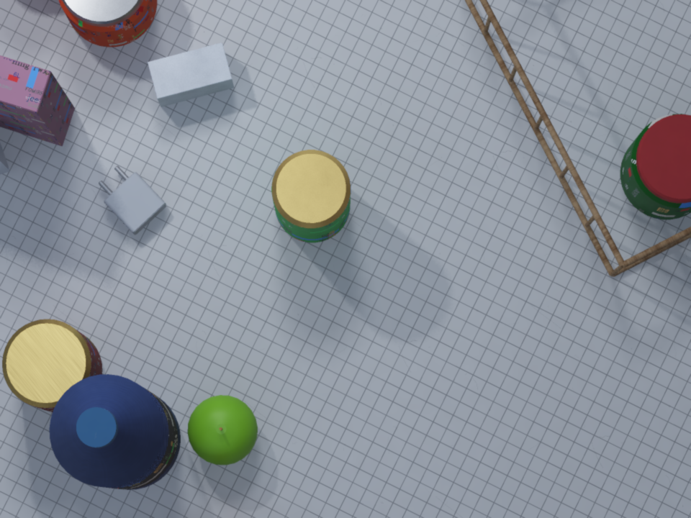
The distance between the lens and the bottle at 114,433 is 1.9 m.
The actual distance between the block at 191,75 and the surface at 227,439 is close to 0.3 m.
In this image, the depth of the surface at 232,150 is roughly 2.2 m.
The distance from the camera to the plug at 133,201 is 2.2 m.
